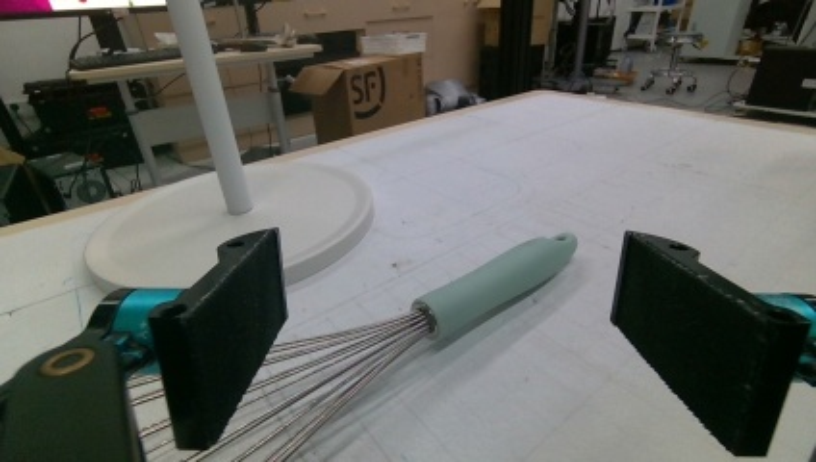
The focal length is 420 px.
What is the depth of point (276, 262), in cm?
9.7
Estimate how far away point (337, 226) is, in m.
0.30
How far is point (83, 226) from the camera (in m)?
0.34
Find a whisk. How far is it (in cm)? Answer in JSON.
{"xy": [324, 366], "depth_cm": 20.0}
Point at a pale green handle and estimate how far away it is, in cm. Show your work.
Location: (522, 268)
Opposite edges: (489, 263), (509, 302)
Span in the image = sqrt((509 - 489)^2 + (302 - 263)^2) = 44 px
Real span: about 2.3 cm
Depth = focal length * real span / span in the image = 420 * 2.3 / 44 = 22.0 cm
